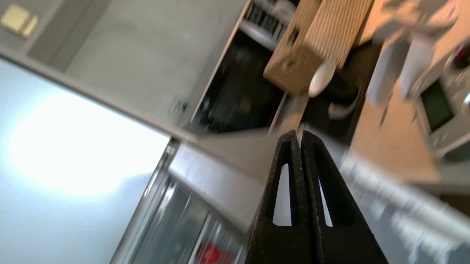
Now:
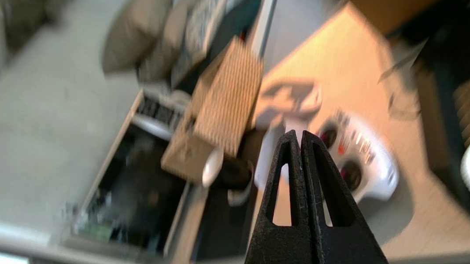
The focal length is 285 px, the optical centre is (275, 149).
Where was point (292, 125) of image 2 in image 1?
[417, 40]
